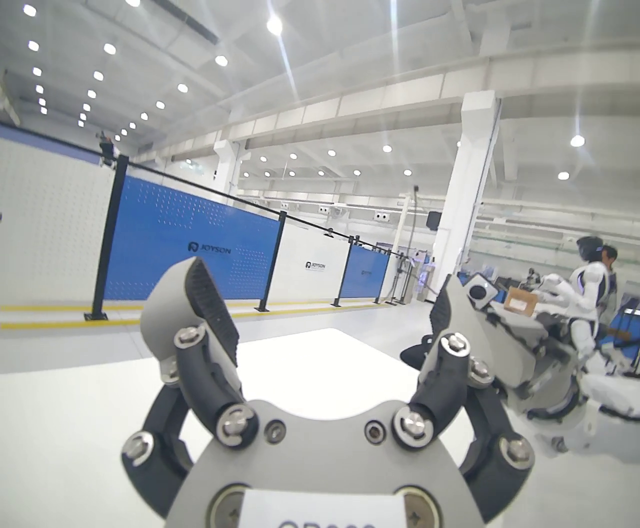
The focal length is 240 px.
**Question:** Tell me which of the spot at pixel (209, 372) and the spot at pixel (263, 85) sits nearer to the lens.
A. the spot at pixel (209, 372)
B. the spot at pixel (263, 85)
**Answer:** A

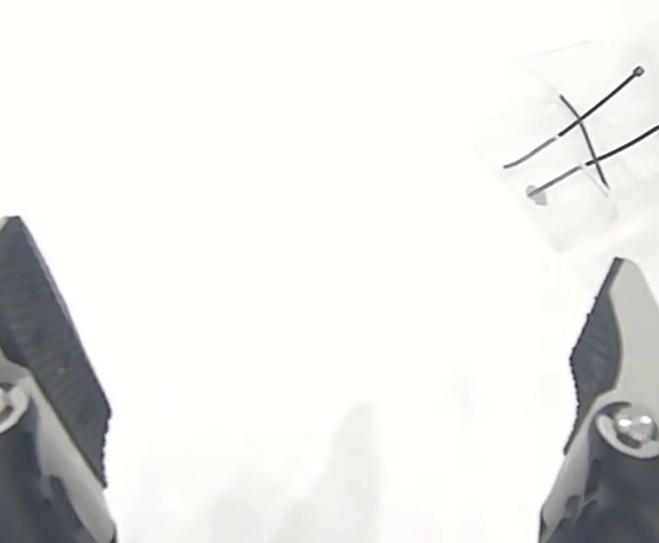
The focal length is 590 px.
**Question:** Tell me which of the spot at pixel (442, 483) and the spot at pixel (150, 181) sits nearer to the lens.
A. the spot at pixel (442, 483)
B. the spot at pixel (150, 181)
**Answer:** A

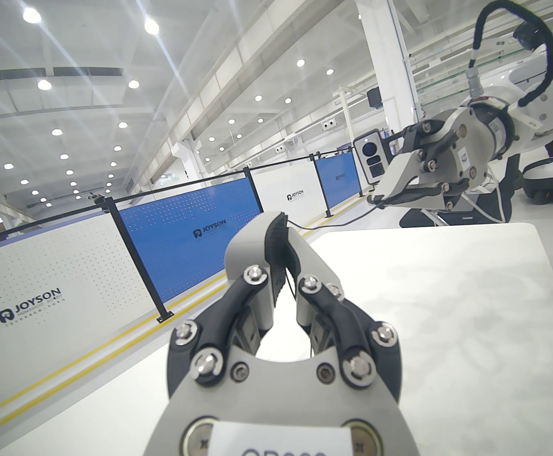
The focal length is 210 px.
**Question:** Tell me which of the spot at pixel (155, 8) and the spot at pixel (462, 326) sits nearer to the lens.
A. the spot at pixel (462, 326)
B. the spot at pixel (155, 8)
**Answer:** A

